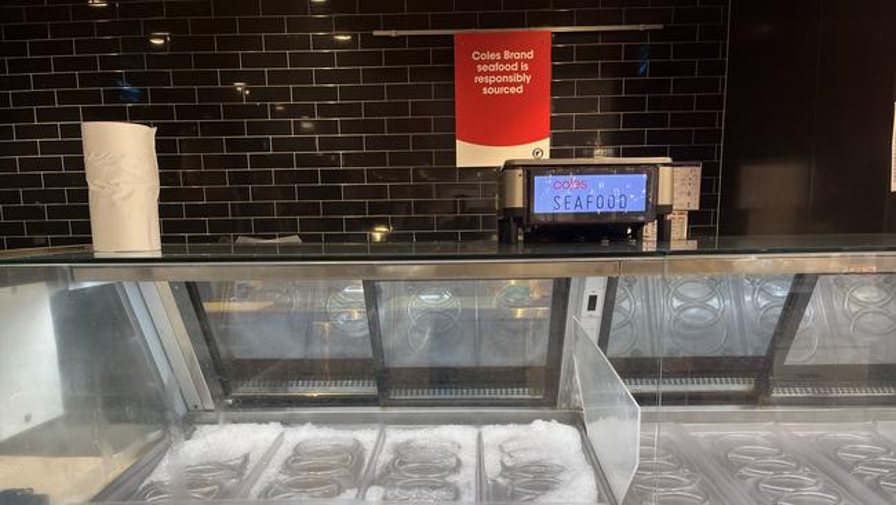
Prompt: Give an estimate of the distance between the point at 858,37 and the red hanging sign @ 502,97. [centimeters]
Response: 125.8 centimeters

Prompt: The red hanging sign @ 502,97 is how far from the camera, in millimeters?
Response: 2478 millimeters

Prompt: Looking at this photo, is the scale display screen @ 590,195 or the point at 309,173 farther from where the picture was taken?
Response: The point at 309,173

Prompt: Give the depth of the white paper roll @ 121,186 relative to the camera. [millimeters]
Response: 1232 millimeters

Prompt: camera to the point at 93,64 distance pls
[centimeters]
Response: 248.4 centimeters

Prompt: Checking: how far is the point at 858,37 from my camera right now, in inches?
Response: 65.2 inches

